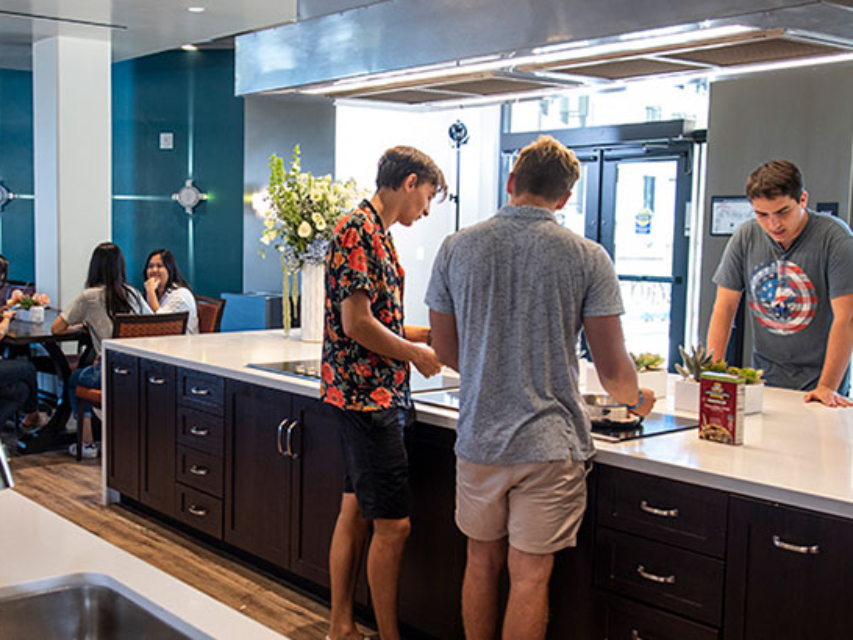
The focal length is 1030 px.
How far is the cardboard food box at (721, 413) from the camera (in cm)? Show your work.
Edge pixels: (722, 374), (720, 443)
Physical span ≈ 18.4 cm
Apparent span = sqrt((722 - 720)^2 + (443 - 374)^2) = 69 px
Depth = focal length * physical span / apparent span = 1030 * 18.4 / 69 = 274.7 cm
